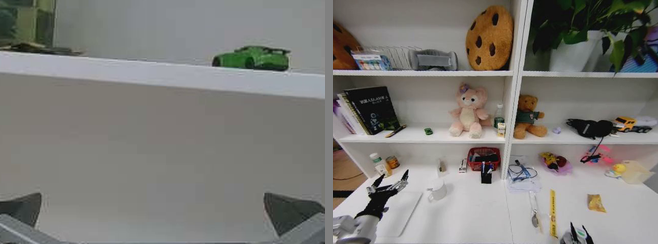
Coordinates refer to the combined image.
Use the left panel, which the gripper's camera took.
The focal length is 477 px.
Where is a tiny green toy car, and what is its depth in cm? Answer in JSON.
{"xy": [251, 57], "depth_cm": 42.0}
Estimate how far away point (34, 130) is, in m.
0.649
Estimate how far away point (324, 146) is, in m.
0.578
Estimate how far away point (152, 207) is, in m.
0.619
